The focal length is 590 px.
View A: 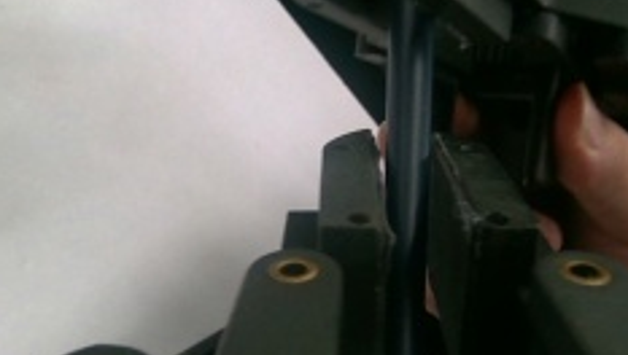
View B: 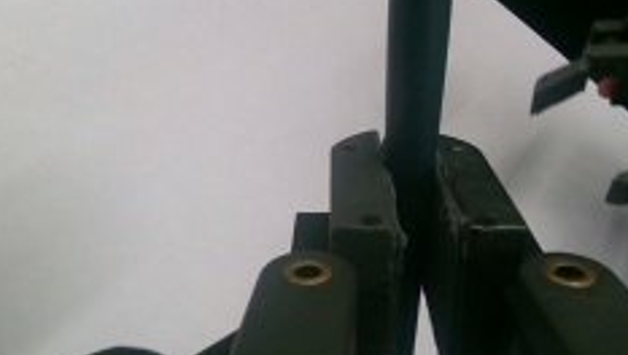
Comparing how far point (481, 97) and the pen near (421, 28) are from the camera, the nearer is the pen near (421, 28).
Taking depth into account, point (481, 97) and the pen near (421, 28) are 0.37 m apart.
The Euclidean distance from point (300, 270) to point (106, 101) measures 0.24 m.
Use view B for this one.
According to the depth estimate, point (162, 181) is 0.27 m from the camera.
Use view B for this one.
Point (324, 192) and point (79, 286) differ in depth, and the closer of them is point (79, 286).
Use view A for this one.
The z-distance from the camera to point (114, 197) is 0.21 m.
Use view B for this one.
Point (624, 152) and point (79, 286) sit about 0.44 m from each other.
